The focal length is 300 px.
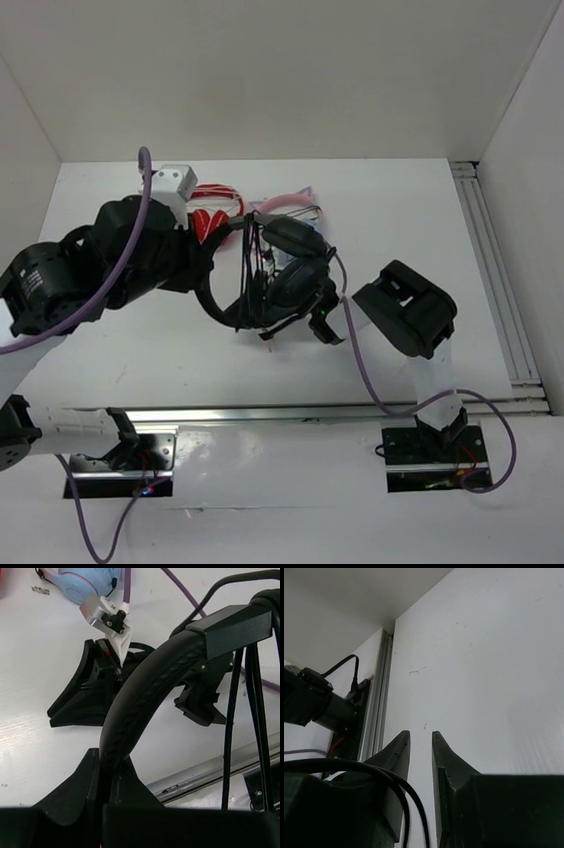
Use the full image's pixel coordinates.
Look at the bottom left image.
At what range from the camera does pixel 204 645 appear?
0.102 metres

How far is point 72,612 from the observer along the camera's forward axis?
0.537m

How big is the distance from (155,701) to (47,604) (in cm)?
48.7

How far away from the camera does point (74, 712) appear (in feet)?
1.303

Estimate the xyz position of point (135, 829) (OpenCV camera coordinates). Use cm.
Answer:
(0.0, 1.3, 3.2)

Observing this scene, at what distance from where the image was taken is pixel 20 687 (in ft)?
1.616

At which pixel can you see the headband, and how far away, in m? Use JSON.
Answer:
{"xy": [157, 671], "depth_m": 0.102}

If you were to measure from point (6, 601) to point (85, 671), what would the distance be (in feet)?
0.752

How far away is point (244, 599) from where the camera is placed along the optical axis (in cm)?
65.1

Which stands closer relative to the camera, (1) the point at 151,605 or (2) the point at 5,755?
(2) the point at 5,755

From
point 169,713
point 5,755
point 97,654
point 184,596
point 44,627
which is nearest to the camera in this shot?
point 97,654

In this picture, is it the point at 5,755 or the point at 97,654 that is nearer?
the point at 97,654

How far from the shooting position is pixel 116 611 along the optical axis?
333mm

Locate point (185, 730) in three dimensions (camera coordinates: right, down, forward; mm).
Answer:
(85, 43, 572)

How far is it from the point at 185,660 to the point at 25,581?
1.679 feet

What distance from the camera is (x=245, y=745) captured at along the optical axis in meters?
0.606

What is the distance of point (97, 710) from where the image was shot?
402 millimetres
